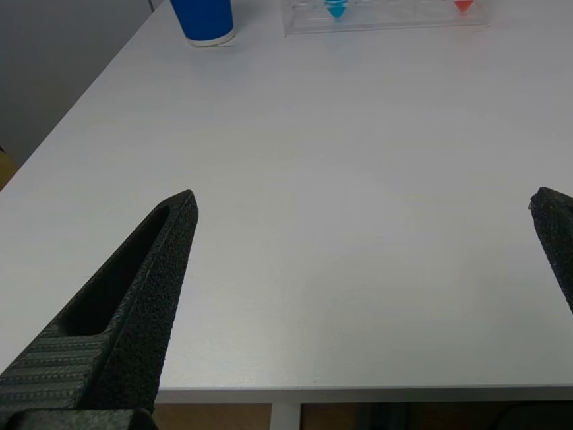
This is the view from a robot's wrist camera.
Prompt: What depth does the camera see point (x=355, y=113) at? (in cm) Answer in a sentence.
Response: The depth is 38.5 cm.

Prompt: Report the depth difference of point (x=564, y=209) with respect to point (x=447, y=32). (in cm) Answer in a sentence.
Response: That's about -37.1 cm.

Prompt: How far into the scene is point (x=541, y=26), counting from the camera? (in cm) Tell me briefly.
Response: About 45.3 cm from the camera.

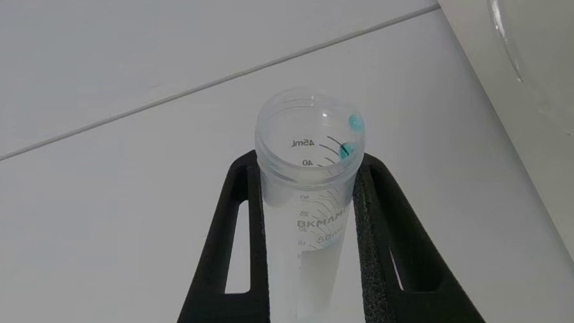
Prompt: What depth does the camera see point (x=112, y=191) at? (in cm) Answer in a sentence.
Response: The depth is 39.3 cm.

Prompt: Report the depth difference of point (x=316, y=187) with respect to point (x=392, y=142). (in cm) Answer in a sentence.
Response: That's about -26.4 cm.

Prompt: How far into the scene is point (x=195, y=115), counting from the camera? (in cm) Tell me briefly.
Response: About 40.8 cm from the camera.

